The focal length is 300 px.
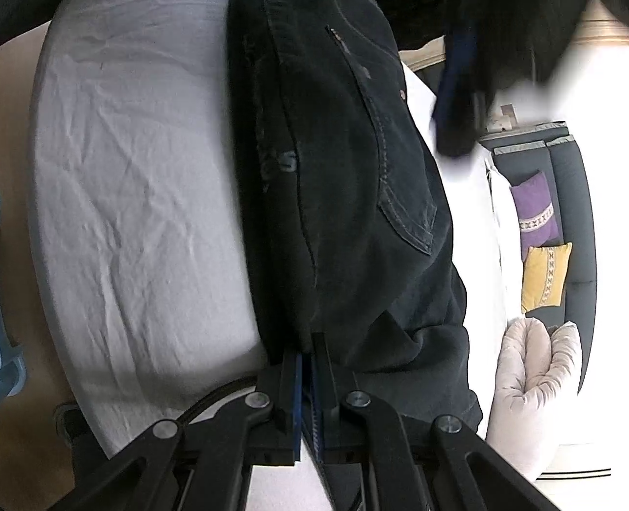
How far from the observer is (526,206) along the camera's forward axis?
1259mm

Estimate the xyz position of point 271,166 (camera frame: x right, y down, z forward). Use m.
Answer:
(-0.019, -0.039, 0.128)

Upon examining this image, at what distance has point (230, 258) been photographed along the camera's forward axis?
0.415ft

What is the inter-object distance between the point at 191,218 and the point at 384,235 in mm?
102

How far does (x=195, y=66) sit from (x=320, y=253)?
4.42 inches

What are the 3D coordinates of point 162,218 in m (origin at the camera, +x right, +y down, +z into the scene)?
(-0.059, -0.015, 0.107)

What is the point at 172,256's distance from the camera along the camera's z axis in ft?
0.357

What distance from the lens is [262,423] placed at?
0.073 metres

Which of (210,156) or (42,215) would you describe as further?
(210,156)

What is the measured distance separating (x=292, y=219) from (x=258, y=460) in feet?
0.310

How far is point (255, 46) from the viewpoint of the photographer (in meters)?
0.130

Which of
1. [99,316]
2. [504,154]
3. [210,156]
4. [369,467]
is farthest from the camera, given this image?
[504,154]

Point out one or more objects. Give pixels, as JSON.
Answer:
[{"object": "pants", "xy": [337, 144]}, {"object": "dark sofa", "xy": [576, 217]}]

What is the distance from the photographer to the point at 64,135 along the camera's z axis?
7.8 cm

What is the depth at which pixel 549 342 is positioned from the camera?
0.969m

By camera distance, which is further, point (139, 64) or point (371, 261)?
point (371, 261)

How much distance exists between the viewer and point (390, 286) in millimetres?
164

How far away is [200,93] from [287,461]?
0.151 meters
